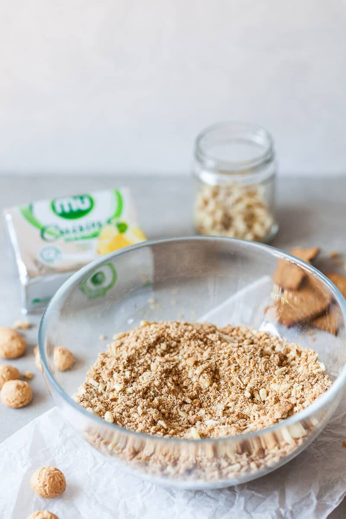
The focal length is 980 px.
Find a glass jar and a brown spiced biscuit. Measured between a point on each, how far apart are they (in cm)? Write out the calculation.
Glass jar: at (235, 182), depth ≈ 89.7 cm
Brown spiced biscuit: at (301, 303), depth ≈ 74.9 cm
Offset in the image plane ≈ 11.2 cm
Depth offset = 89.7 - 74.9 = 14.8 cm
Straight-line distance = sqrt(offset in the image plane^2 + depth offset^2) = sqrt(11.2^2 + 14.8^2) = 18.6 cm
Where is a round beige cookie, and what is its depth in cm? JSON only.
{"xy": [48, 482], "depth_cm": 67.9}
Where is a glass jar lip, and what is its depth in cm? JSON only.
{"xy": [237, 136], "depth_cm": 94.6}
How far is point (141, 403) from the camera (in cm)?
68.7
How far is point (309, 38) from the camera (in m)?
0.909
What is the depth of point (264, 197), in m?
0.910
